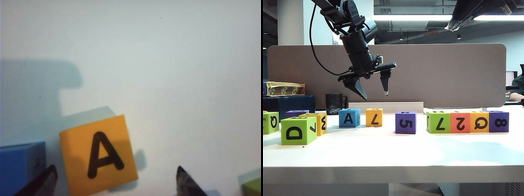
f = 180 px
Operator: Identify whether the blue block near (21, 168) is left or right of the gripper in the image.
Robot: Left.
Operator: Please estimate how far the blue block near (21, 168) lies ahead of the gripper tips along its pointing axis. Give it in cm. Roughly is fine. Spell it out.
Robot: Two centimetres.
